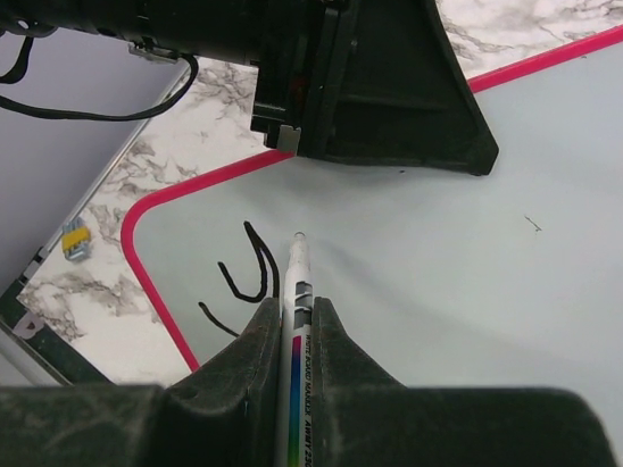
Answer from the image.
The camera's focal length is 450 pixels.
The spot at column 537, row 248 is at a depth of 20.8 centimetres.
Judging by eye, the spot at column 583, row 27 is 45.7 centimetres from the camera.
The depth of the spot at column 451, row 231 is 20.4 centimetres.
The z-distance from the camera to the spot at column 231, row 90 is 55.6 centimetres.
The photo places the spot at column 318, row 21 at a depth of 13.8 centimetres.
